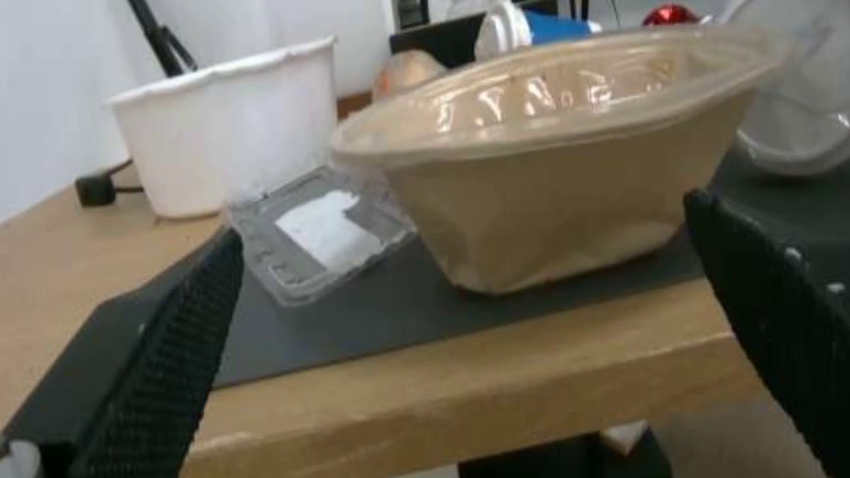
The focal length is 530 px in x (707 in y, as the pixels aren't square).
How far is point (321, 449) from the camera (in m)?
0.194
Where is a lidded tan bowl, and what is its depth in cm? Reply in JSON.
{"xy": [559, 154], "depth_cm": 19.2}
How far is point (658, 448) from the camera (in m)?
1.114
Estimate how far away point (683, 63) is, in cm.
27.2
